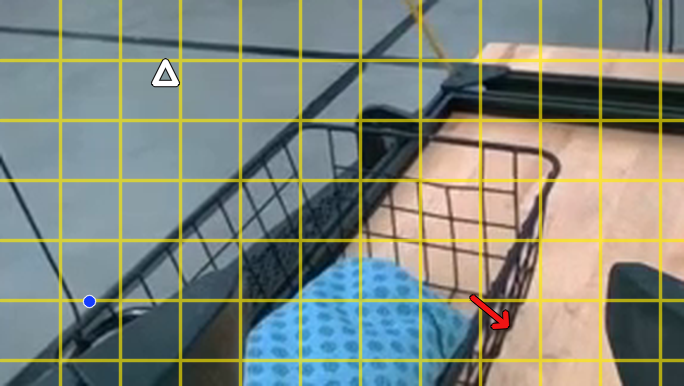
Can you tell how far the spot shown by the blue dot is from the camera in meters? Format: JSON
{"answer_m": 2.10}
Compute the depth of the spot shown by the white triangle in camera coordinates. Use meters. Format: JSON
{"answer_m": 3.30}
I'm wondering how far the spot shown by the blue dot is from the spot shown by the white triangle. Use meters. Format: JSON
{"answer_m": 1.45}
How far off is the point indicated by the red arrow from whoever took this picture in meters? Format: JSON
{"answer_m": 0.57}
